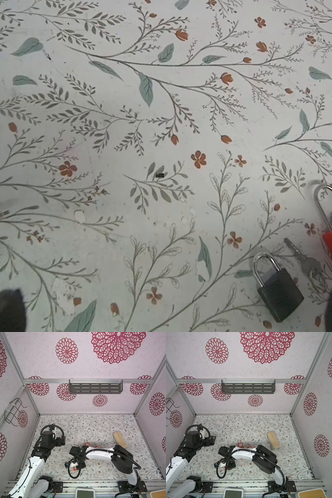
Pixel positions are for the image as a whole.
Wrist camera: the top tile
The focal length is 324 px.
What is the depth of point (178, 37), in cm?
39.4
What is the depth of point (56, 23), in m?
0.36
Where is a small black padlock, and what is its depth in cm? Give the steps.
Location: (278, 293)
Edges: (259, 294), (290, 275)
Span in pixels = √((290 - 259)² + (294 - 275)²) = 36 px
Physical span ≈ 3.3 cm
Distance from the camera = focal length · physical span / span in pixels = 324 · 3.3 / 36 = 29.7 cm
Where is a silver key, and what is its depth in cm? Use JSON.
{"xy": [303, 261], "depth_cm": 31.0}
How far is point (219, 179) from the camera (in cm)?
32.7
